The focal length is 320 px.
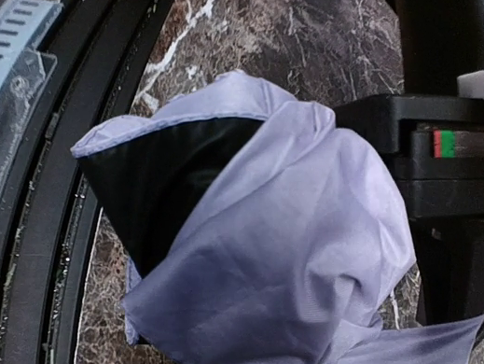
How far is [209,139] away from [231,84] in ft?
0.04

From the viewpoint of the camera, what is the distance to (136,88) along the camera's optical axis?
0.20 meters

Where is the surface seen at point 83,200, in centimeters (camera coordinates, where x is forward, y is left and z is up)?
(16.4, 8.9, -0.9)

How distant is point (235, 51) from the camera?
0.798ft

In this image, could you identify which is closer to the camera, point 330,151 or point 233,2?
point 330,151

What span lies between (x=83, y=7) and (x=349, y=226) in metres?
0.25

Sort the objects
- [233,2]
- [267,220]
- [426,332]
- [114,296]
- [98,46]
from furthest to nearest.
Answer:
[233,2]
[98,46]
[114,296]
[426,332]
[267,220]

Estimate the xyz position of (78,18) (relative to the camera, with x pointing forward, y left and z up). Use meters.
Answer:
(0.197, 0.122, 0.123)

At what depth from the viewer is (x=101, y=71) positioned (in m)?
0.19

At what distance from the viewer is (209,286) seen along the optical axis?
2.22 inches

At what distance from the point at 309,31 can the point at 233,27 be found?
8.6 cm

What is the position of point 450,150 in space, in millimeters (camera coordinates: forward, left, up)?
(60, -46, 8)

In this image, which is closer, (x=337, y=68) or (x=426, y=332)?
(x=426, y=332)

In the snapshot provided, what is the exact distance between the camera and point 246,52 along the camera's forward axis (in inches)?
9.71

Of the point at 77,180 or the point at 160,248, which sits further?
the point at 77,180

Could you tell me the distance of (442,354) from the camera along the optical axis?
85 millimetres

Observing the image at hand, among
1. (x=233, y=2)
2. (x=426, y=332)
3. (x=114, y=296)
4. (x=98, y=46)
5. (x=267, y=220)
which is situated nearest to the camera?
(x=267, y=220)

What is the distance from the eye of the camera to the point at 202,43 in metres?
0.23

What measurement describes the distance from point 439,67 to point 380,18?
38.3 centimetres

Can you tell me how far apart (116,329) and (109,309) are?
11 mm

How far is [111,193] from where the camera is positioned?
6.2cm

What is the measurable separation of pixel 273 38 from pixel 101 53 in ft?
0.49

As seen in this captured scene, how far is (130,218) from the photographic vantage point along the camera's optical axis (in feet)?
0.21
